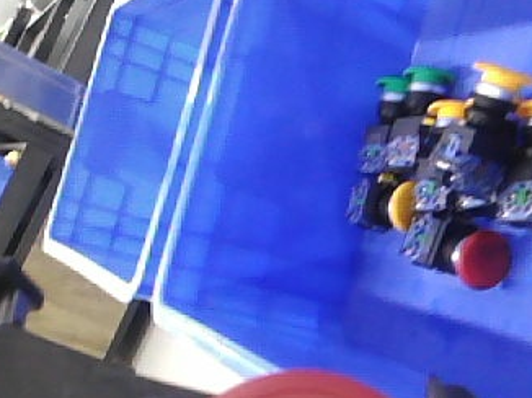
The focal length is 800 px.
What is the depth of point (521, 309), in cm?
49.4
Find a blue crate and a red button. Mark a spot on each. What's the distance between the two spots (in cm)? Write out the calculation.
Blue crate: pixel (155, 59), depth ≈ 101.8 cm
Red button: pixel (485, 258), depth ≈ 50.3 cm
Gap across the image ≈ 37.4 cm
Depth gap = 101.8 - 50.3 = 51.5 cm
Total distance = √(gap across the image² + depth gap²) = √(37.4² + 51.5²) = 63.6 cm
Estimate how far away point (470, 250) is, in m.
0.501
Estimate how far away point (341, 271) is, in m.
0.652
